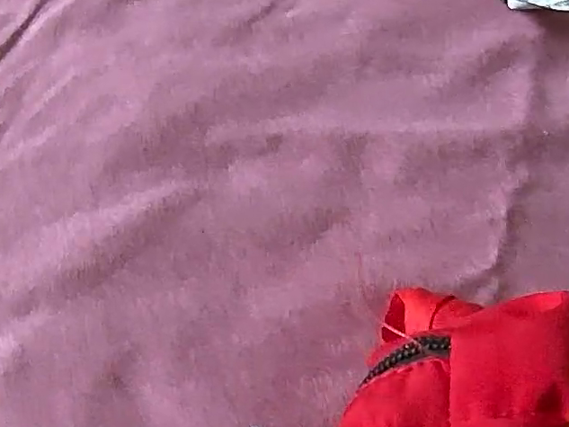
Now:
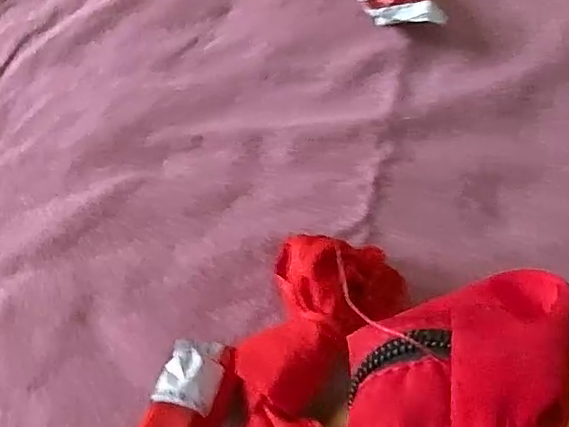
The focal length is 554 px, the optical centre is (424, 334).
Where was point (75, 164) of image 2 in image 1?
[107, 165]
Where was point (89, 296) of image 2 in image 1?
[128, 353]
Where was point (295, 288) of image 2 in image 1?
hidden
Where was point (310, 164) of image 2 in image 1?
[426, 185]
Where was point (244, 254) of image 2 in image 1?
[340, 308]
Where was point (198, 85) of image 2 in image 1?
[277, 66]
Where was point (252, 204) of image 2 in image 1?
[350, 237]
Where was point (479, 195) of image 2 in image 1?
out of view
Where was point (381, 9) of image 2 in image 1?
out of view
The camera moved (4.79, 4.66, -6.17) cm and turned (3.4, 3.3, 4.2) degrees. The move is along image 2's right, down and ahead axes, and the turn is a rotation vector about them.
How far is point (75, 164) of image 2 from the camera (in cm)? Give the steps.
Same point in image 1: (107, 165)
Lens distortion: too large to triangulate
Depth: about 25.7 cm
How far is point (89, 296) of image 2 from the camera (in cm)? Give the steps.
Same point in image 1: (128, 353)
Lens distortion: too large to triangulate
Depth: about 24.5 cm
